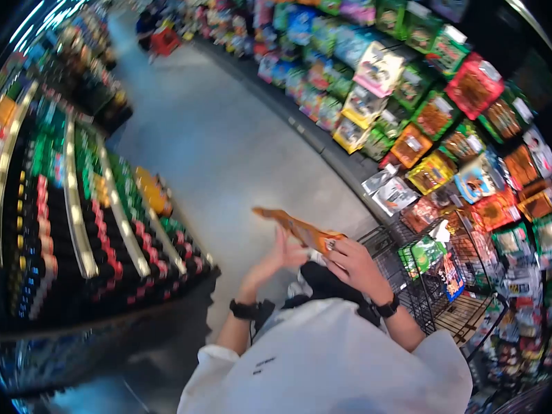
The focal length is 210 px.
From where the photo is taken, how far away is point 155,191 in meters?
1.382

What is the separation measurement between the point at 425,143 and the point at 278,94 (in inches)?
51.62

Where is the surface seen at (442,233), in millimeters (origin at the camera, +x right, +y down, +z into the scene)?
(778, 118, 762)

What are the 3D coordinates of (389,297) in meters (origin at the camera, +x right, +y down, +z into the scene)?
(0.243, 0.193, 0.377)

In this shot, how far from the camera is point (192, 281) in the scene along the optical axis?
1305 mm

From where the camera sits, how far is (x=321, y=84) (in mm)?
1236

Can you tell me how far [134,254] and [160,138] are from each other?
1.295m

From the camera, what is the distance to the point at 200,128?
1681 millimetres

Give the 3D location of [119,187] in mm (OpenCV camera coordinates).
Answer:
(-904, -117, 978)

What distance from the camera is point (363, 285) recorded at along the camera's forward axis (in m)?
0.386

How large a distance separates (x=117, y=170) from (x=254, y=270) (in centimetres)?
120.2

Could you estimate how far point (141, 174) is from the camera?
4.568 ft

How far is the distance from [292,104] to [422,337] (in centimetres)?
180.8

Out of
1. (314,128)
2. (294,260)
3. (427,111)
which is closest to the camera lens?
(294,260)

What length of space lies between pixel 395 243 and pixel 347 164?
0.702 meters

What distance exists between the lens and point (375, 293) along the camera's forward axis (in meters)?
0.381

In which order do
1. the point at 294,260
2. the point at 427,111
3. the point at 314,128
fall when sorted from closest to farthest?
the point at 294,260, the point at 427,111, the point at 314,128

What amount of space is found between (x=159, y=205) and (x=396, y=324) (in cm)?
145.3

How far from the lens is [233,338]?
372mm

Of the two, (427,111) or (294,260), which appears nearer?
(294,260)

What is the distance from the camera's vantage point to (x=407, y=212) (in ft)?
4.195

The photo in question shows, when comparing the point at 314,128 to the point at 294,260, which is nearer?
the point at 294,260
